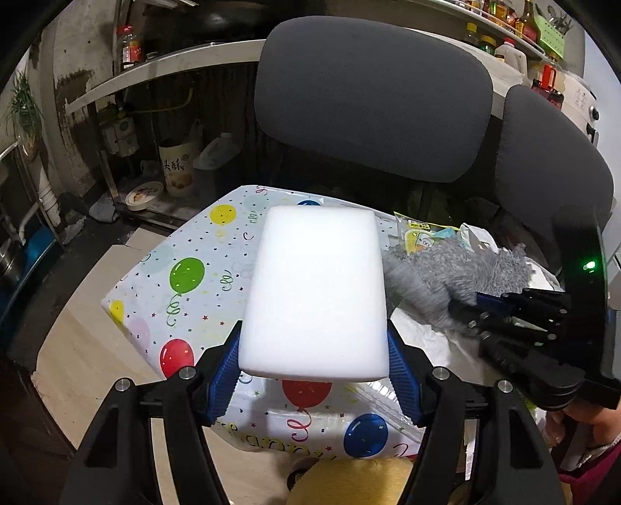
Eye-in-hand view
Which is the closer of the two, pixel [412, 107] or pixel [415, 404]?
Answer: pixel [415, 404]
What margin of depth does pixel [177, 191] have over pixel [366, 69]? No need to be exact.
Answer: 667 mm
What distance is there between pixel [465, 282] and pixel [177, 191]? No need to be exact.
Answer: 1131 mm
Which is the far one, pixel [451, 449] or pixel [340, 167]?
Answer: pixel [340, 167]
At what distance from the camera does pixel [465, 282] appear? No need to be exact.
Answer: 187 mm
